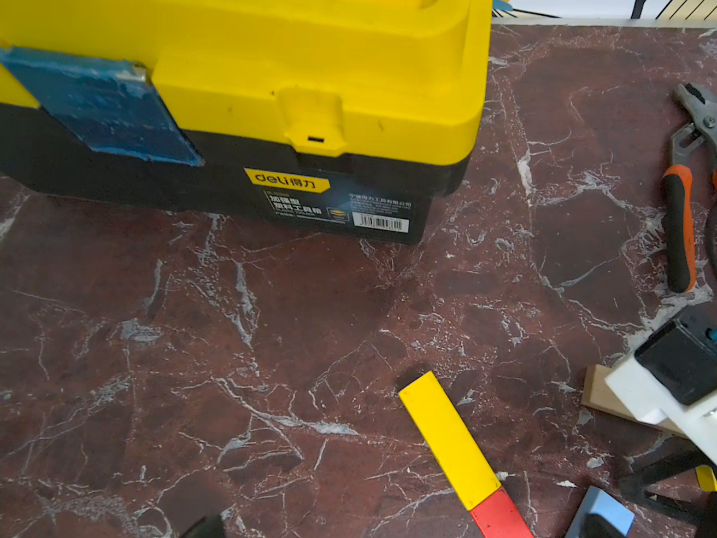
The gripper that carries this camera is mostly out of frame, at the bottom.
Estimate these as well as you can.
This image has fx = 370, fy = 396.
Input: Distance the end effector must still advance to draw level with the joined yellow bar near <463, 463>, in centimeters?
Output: approximately 13 centimeters
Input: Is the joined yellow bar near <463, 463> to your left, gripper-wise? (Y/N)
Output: N
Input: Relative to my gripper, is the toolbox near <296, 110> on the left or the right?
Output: left
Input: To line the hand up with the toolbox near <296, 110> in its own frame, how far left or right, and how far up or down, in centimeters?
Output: 5 centimeters left, then 9 centimeters up
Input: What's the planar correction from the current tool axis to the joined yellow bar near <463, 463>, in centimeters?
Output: 5 centimeters right, then 11 centimeters down
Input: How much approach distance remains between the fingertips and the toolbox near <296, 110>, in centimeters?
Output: approximately 13 centimeters
